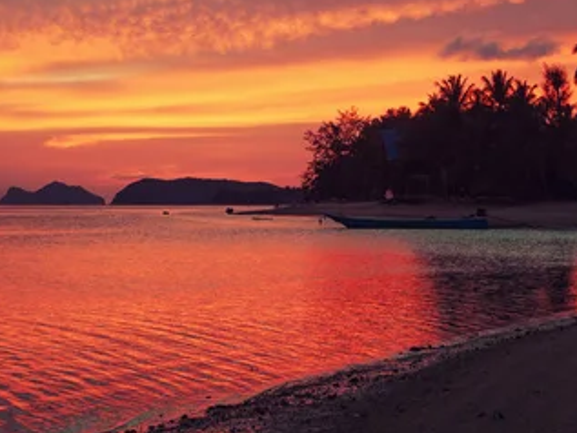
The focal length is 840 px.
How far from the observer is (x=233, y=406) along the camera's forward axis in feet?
42.8

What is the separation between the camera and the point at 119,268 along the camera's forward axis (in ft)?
148

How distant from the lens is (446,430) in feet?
32.3

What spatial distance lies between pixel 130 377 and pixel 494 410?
8.11 metres

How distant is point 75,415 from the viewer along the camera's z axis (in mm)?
13351

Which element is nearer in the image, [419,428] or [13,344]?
[419,428]

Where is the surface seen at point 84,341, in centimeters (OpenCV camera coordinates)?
(-506, 310, 2082)

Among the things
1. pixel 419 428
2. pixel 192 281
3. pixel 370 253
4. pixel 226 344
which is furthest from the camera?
pixel 370 253

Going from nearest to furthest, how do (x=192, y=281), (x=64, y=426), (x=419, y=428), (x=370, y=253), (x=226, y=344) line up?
(x=419, y=428)
(x=64, y=426)
(x=226, y=344)
(x=192, y=281)
(x=370, y=253)

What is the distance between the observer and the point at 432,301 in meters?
27.4

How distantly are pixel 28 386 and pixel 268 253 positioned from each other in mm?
39450

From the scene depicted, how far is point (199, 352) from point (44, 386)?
4247mm

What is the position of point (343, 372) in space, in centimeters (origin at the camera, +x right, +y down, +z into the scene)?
(102, 291, 1568)

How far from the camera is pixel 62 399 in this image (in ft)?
47.4

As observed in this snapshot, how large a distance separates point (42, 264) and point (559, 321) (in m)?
35.0

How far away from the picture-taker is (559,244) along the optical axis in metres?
56.5

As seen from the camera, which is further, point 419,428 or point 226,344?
point 226,344

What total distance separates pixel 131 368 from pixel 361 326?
23.8ft

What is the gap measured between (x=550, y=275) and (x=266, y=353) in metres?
19.9

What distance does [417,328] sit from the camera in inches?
853

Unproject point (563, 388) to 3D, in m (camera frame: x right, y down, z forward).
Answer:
(3.67, 2.30, 11.19)

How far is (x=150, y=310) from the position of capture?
87.5ft
